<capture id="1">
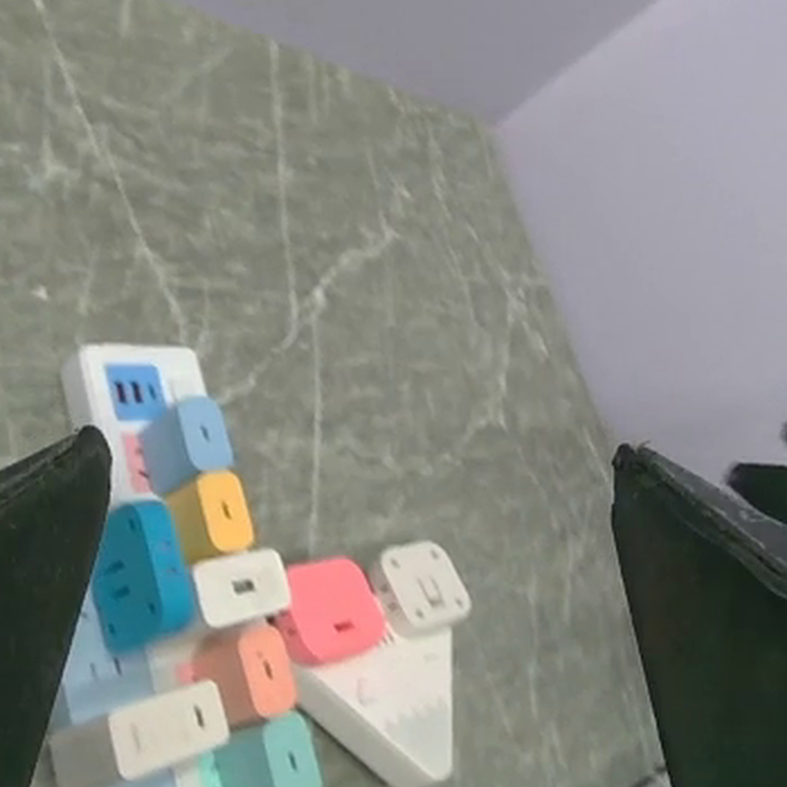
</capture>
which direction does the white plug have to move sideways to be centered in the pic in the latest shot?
right
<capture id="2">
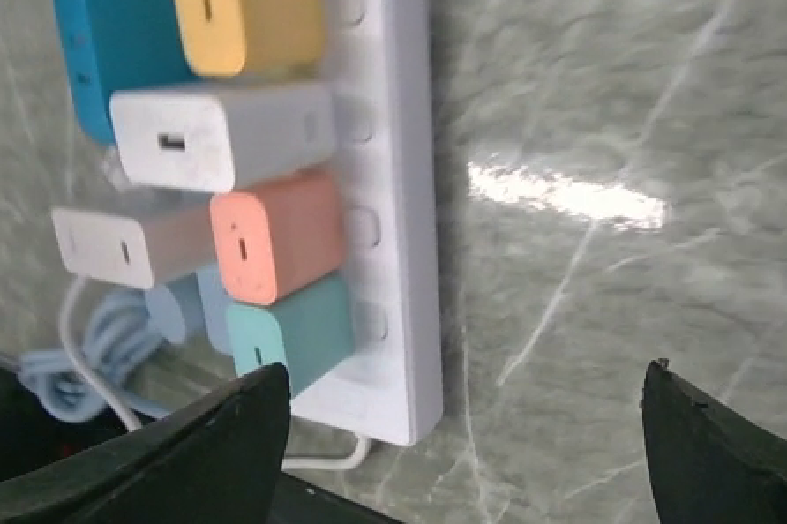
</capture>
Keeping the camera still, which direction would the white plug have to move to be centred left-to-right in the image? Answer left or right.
right
